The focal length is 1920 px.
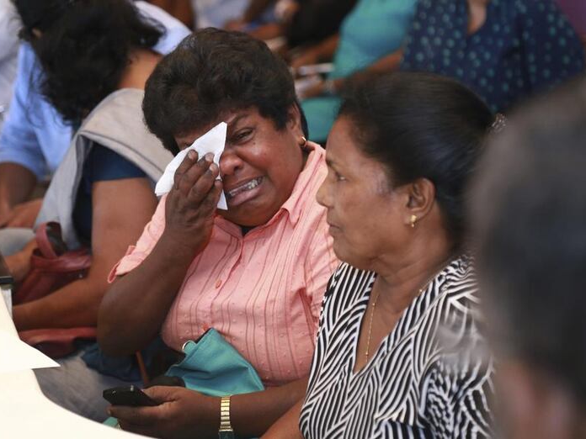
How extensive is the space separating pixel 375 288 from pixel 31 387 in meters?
0.60

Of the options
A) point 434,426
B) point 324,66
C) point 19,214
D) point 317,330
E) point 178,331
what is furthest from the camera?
point 324,66

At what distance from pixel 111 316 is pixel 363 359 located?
1192 mm

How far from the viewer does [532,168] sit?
1.29 meters

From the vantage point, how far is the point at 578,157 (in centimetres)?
124

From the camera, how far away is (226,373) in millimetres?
3849

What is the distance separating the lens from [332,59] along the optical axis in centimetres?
909

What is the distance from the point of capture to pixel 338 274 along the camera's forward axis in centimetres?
339

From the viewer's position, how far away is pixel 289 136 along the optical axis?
3951 mm

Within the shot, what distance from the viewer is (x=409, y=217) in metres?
2.90

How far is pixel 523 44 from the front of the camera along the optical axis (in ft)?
19.5

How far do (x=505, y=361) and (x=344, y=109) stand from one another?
1666 mm

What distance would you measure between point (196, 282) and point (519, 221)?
109 inches

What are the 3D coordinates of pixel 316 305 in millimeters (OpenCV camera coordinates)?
(45, 166, 3683)

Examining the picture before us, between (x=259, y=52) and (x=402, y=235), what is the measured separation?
1082 millimetres

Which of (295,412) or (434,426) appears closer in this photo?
(434,426)

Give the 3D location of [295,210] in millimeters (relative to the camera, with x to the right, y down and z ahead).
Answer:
(4, -18, 3828)

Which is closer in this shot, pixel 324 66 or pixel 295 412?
pixel 295 412

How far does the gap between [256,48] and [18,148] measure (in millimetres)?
2739

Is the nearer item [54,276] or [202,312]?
[202,312]

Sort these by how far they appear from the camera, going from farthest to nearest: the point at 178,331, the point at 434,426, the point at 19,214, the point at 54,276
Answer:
the point at 19,214 > the point at 54,276 > the point at 178,331 > the point at 434,426

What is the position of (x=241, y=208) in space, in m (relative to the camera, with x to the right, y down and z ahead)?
(-0.11, -0.02, 3.90)

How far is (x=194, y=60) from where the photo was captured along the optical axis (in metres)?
3.82
